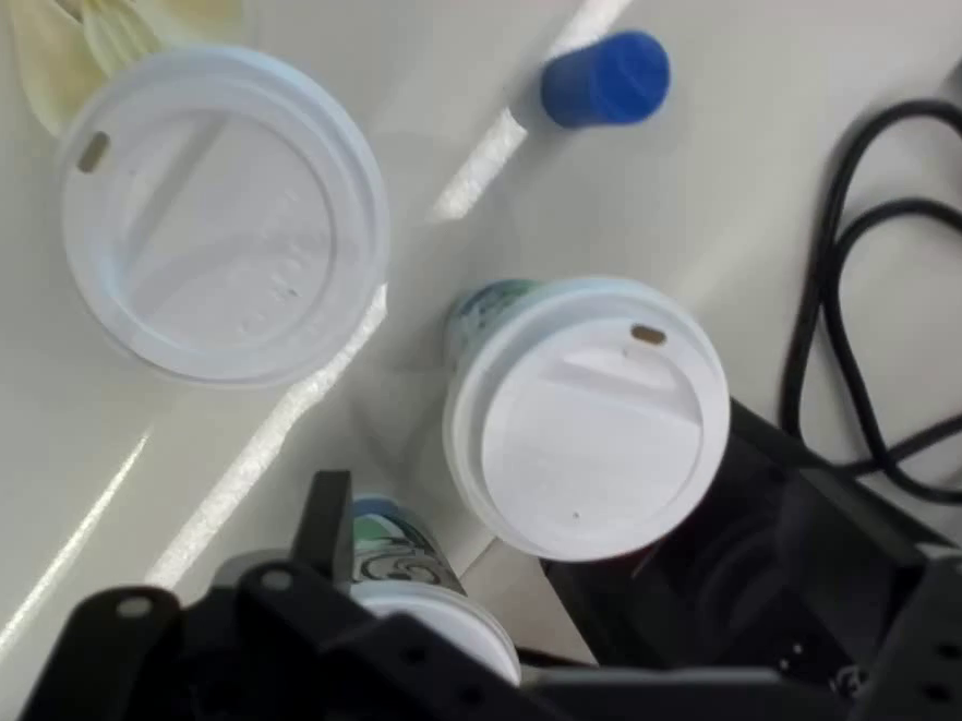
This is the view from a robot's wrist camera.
Does the round white plastic lid near (587,416) measure wider than 120 millimeters across? Reply YES or NO.
NO.
How far into the scene is the blue cylinder near (606,80), counting from the camera?
270 millimeters.
